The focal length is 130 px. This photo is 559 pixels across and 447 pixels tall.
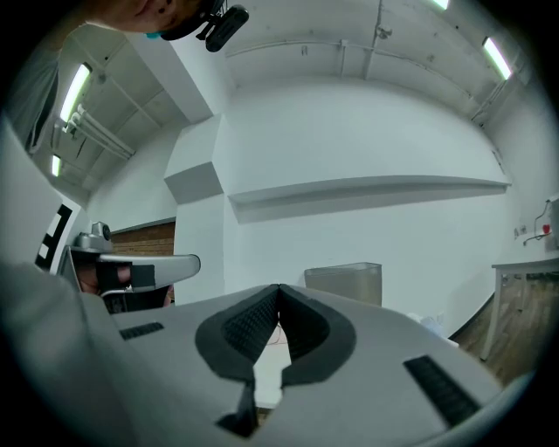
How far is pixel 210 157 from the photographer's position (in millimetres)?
655

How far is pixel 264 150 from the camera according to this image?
2.738 feet

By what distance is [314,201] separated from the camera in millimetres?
854

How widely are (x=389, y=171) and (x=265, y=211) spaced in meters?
0.866

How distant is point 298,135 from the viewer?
83.1 cm

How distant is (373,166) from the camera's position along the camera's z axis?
687mm

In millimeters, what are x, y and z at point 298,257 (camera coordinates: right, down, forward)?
(115, 228, 777)

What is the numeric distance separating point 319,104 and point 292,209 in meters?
0.993

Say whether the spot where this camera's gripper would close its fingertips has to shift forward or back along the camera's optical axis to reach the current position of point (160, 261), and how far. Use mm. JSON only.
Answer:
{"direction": "back", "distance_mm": 18}

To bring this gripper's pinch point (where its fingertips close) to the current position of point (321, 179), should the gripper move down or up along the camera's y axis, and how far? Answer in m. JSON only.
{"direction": "up", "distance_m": 0.287}

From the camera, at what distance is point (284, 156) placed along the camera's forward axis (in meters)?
0.794

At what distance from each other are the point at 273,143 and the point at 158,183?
115.5 cm

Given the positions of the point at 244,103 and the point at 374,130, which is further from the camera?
the point at 244,103

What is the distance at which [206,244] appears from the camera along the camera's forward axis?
2.261 feet

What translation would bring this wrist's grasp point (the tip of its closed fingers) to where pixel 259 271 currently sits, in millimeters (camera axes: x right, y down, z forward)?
(-115, 271, 682)

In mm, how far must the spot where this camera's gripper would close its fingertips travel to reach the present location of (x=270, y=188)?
692

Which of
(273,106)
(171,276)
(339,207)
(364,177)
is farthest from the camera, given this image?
(273,106)

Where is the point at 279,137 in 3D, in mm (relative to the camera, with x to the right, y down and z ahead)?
(-2, -593, 850)

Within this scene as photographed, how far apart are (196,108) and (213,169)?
0.591m

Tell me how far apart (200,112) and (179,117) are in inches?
43.00

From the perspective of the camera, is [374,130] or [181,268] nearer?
[181,268]

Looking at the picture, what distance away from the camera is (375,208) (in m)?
0.777

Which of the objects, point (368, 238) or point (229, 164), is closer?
point (368, 238)

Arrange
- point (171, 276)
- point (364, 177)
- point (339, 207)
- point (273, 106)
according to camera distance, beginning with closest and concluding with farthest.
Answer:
point (171, 276) < point (364, 177) < point (339, 207) < point (273, 106)

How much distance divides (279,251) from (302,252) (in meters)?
0.140

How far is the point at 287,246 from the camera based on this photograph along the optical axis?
805 millimetres

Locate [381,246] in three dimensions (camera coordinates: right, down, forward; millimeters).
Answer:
(648, 167, 708)
